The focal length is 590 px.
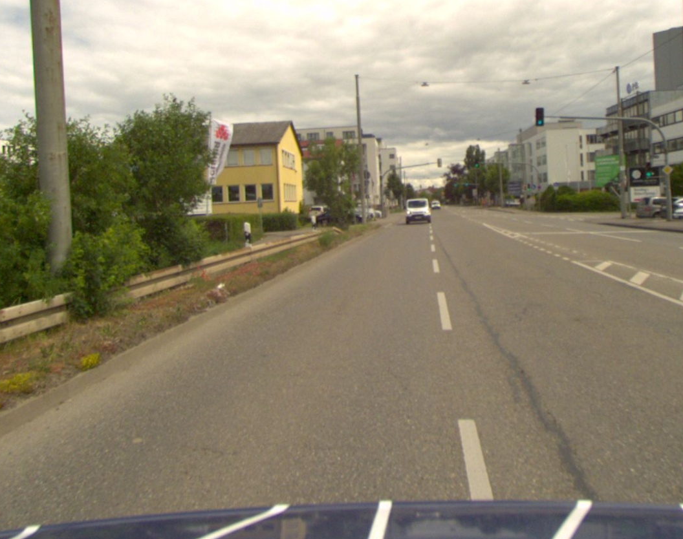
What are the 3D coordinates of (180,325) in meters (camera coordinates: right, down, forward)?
(-2.01, 0.67, 7.78)

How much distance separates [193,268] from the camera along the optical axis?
10.2 metres

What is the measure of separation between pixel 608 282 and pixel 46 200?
9.39 metres

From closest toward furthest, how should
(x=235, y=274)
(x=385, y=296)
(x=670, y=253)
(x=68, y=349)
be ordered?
(x=68, y=349), (x=385, y=296), (x=235, y=274), (x=670, y=253)

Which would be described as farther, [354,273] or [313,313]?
[354,273]

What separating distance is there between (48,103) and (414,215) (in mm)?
41445

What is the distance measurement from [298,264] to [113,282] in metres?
8.12

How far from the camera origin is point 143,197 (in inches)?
354

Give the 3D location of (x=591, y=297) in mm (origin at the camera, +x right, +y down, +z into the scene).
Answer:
(4124, 450, 9485)

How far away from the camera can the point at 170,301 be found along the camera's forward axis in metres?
9.09

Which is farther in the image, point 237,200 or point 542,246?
point 237,200

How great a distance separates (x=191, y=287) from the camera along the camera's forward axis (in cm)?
977

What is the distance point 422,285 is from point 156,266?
198 inches

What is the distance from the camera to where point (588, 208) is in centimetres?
5439

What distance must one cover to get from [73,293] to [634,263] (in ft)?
40.9

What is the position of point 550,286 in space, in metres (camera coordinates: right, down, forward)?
(3.94, 0.31, 10.83)

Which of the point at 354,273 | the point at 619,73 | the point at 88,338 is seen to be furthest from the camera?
the point at 619,73

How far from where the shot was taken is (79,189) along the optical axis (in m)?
7.04

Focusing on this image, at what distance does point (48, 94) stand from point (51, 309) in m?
2.32

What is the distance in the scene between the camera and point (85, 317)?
715 centimetres

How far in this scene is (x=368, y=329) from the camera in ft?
26.4

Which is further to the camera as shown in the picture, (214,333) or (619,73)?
(619,73)

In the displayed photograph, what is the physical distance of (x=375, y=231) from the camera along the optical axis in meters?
33.4
